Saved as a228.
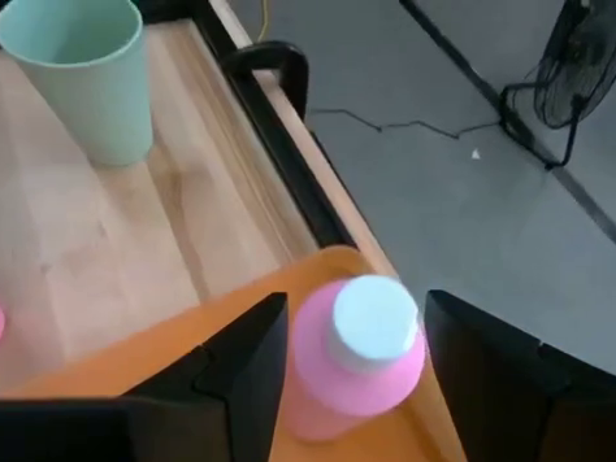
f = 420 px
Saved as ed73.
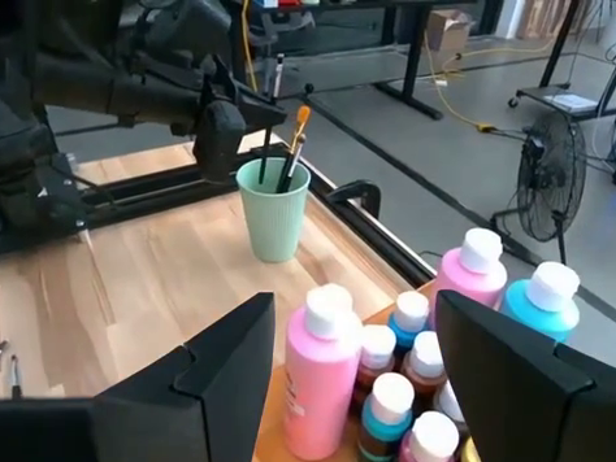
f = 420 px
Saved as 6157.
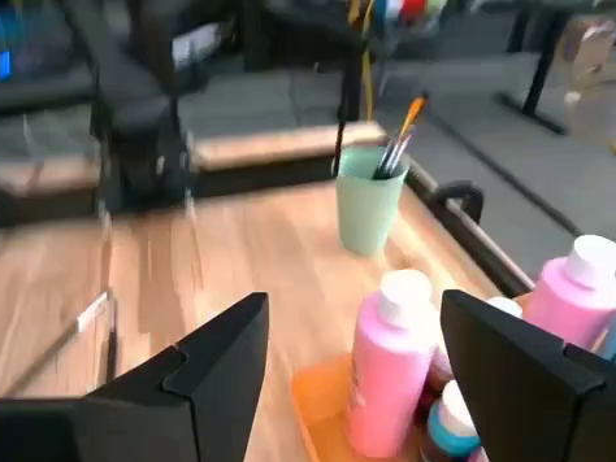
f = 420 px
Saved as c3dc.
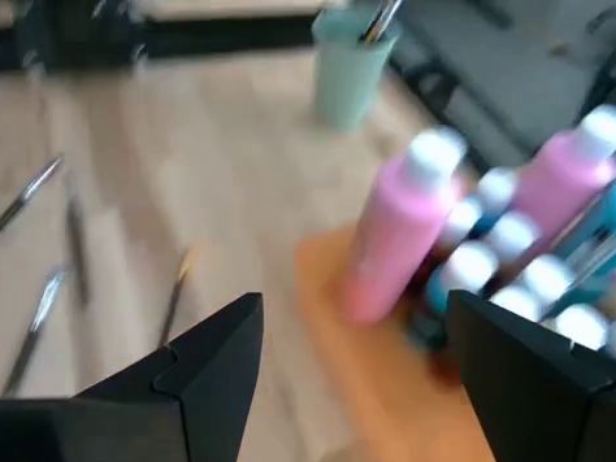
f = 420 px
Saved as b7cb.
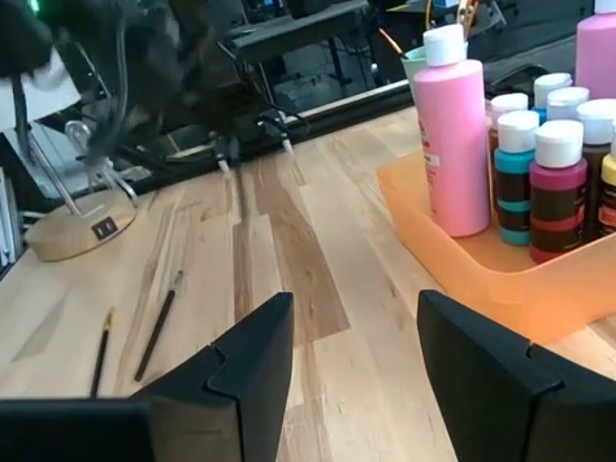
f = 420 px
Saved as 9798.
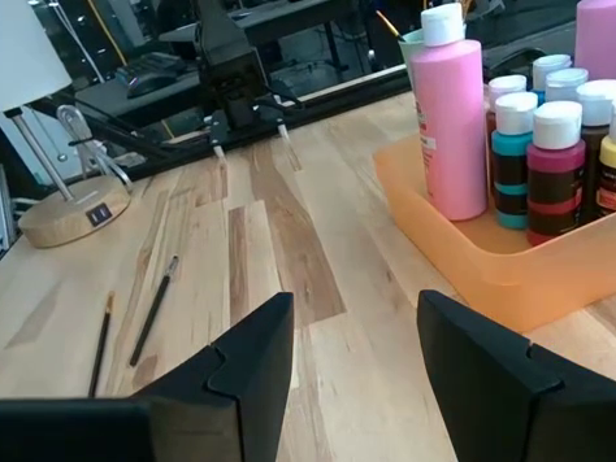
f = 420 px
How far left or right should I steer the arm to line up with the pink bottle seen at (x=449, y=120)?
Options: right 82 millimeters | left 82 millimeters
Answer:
right 82 millimeters
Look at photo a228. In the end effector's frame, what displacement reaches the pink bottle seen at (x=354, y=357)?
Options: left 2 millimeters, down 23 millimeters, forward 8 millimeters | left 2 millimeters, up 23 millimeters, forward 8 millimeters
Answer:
left 2 millimeters, down 23 millimeters, forward 8 millimeters
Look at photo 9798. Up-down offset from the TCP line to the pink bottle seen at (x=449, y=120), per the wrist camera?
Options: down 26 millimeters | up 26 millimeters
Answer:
up 26 millimeters
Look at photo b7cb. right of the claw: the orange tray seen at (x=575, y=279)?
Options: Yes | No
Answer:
Yes
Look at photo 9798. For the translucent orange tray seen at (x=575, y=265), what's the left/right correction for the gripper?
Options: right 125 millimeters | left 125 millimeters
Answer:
right 125 millimeters
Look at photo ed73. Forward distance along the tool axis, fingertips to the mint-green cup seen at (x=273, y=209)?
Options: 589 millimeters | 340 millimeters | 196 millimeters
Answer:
340 millimeters
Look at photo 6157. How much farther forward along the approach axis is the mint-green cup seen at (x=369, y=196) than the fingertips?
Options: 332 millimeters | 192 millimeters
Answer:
332 millimeters
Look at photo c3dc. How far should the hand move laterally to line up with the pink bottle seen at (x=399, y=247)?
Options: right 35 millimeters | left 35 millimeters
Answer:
right 35 millimeters
